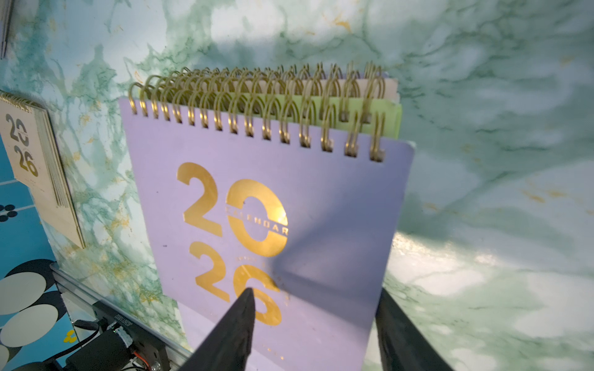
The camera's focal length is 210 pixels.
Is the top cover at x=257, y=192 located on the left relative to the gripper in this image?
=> yes
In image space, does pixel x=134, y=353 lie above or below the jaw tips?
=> In the camera image, pixel x=134, y=353 is below the jaw tips.
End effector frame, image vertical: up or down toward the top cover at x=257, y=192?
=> Up, in the camera frame.
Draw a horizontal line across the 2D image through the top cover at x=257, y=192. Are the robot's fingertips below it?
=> Yes.
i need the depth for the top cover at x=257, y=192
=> Its depth is about 3.5 inches.
